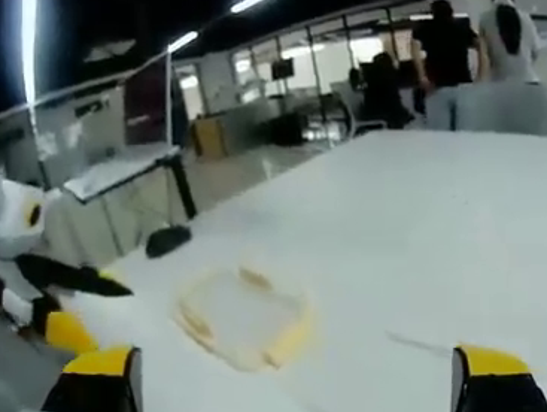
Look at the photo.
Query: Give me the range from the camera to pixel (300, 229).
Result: I'd estimate 54.3 centimetres.
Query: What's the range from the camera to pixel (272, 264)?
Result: 45.4 centimetres, roughly.
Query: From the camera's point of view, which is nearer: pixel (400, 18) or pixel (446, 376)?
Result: pixel (446, 376)
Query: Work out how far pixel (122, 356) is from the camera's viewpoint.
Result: Looks like 9.4 centimetres.
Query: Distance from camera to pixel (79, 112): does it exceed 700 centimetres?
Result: no
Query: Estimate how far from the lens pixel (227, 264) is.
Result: Estimated at 47.9 centimetres.
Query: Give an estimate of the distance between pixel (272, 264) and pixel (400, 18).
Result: ~565.1 centimetres
